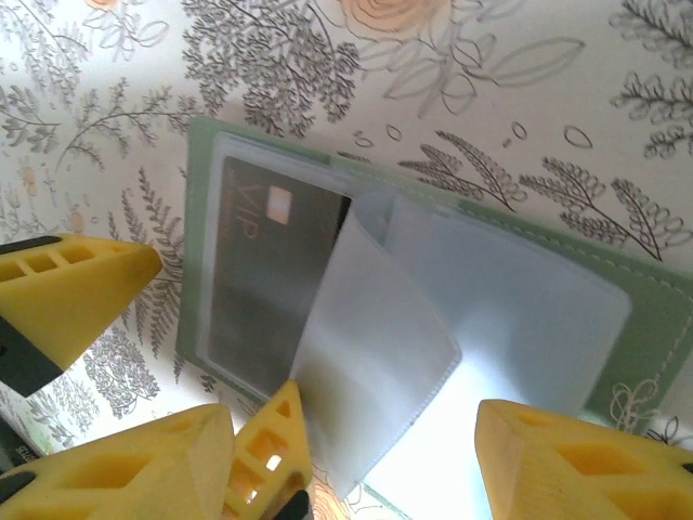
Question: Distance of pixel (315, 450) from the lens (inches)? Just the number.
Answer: 5.9

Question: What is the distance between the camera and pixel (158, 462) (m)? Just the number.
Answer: 0.067

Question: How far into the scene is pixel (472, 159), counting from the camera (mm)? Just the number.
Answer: 111

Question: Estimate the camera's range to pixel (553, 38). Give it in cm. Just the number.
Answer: 9.7

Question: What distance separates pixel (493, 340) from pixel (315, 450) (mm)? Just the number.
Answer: 79

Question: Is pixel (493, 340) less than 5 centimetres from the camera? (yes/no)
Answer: no

